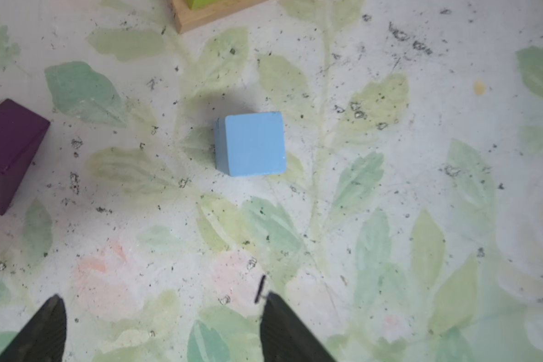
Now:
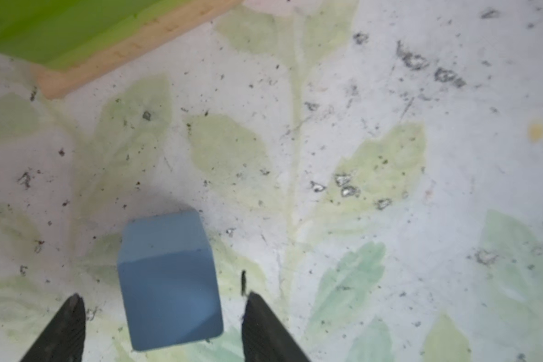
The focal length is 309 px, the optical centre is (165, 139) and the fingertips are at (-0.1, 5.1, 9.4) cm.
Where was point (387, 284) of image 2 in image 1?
[385, 183]
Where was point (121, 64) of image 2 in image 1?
[219, 17]
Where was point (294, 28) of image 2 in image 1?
[326, 7]
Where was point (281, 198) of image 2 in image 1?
[315, 114]
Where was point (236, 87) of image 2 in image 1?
[290, 39]
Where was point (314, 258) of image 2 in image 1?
[336, 159]
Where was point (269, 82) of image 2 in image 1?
[310, 38]
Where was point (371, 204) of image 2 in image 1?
[374, 125]
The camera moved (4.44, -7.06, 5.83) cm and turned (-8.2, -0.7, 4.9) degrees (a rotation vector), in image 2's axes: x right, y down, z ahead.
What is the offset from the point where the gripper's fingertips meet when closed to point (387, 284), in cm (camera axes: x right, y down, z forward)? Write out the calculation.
In image 1: (385, 183)
Lens distortion: small
With the camera's turn undone = (385, 183) rotated by (8.2, 0.7, -4.9) degrees = (391, 120)
Disparity in y = 120 − 284 = -164 px
Pixels from centre = 120 − 139 = -19 px
Depth = (focal length × move down − pixels from centre × move ahead) / disparity = (309 × (-7.06) − (-19) × 5.83) / (-164) = (-2181.54 − (-110.77)) / (-164) = -2070.77 / (-164) = 12.6 cm
Right of the camera ≈ 9.1 cm
Down from the camera ≈ 5.6 cm
Offset = (right, down, depth) − fingertips = (9.1, 5.6, 12.6) − (-0.1, 5.1, 9.4) = (9.2, 0.5, 3.2) cm
Between the fingers? no
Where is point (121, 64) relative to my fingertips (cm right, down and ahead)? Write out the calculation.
In image 1: (219, 17)
Lens distortion: small, but non-square pixels can throw off triangulation
Depth by eye ≈ 10.9 cm
Right of the camera ≈ -1.5 cm
Down from the camera ≈ -2.5 cm
Offset = (right, down, depth) − fingertips = (-1.5, -2.5, 10.9) − (-0.1, 5.1, 9.4) = (-1.4, -7.6, 1.5) cm
Between the fingers? no
